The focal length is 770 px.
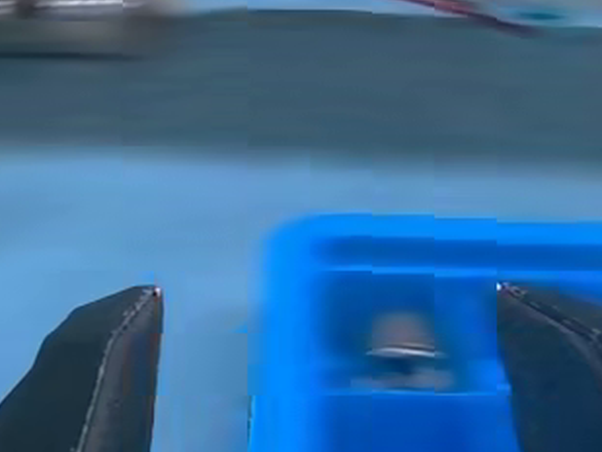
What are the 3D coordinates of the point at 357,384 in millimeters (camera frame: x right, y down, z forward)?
(19, 53, 258)

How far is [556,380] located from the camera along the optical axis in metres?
0.089

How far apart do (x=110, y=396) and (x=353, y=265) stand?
8.13 inches

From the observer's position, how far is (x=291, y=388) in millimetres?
214

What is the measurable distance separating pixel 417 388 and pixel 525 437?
0.519 ft

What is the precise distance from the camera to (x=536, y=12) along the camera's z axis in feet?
2.236

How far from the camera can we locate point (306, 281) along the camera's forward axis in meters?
0.260

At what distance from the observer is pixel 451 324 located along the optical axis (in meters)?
0.277

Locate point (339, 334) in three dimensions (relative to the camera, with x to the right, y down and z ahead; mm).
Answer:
(14, 39, 274)

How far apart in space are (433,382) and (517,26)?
0.511 m

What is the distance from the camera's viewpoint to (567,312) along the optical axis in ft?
0.304

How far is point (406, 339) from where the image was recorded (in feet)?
0.879

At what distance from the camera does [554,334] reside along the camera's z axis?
91 millimetres

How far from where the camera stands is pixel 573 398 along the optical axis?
0.275ft

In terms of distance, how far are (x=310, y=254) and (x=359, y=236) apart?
19 mm

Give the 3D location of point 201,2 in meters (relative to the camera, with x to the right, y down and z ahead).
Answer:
(-0.090, -0.202, 0.692)
